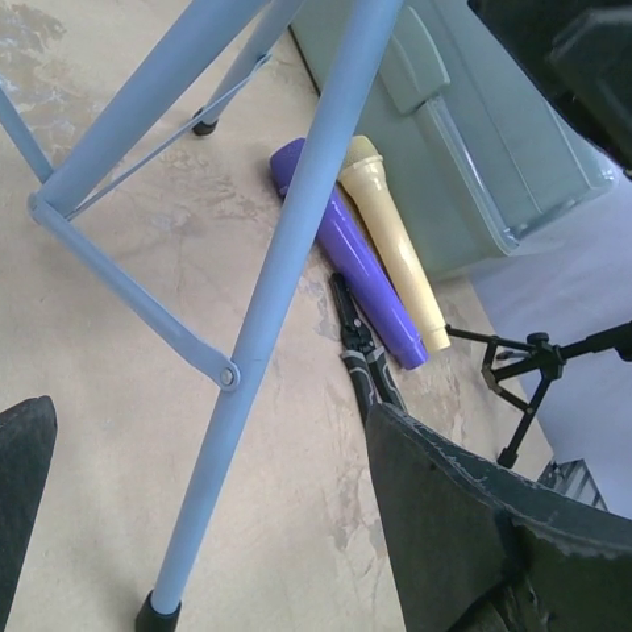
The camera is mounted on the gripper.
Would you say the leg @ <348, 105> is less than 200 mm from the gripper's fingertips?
Yes.
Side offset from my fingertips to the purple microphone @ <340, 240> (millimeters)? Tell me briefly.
98 mm to the right, approximately.
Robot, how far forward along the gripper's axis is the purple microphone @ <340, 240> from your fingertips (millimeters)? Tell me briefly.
About 309 mm along the axis.
